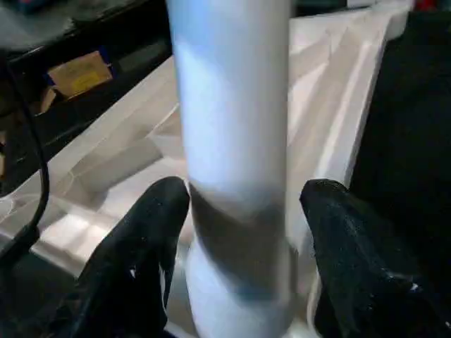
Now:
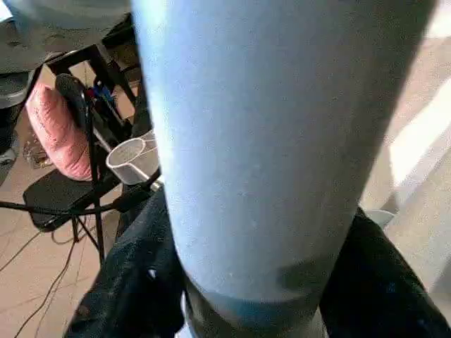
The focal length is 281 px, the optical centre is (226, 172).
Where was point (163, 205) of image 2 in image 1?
on the gripper
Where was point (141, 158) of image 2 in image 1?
[12, 219]
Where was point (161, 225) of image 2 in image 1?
on the gripper
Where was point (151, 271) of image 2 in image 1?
on the gripper
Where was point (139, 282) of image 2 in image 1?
on the gripper
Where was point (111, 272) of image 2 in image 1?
on the gripper
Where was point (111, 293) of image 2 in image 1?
on the gripper
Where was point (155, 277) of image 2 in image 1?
on the gripper
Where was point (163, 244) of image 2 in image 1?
on the gripper
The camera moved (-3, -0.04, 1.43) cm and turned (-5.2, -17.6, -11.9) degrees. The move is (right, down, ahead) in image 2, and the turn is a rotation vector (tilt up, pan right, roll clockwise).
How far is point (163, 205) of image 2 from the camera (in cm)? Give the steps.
Match in image 1: it moves with the camera, so can't triangulate
Depth ≈ 8.2 cm
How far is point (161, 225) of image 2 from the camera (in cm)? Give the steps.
Match in image 1: it moves with the camera, so can't triangulate
Depth ≈ 7.5 cm
